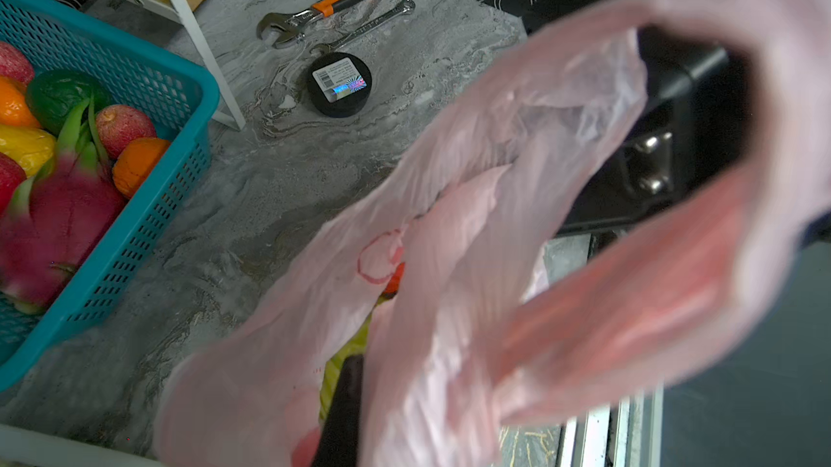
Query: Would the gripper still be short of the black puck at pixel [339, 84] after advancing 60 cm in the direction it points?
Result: no
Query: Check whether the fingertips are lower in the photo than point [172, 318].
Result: yes
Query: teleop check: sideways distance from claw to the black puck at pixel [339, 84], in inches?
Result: left 1.3 in
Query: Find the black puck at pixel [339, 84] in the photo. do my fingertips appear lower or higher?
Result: lower
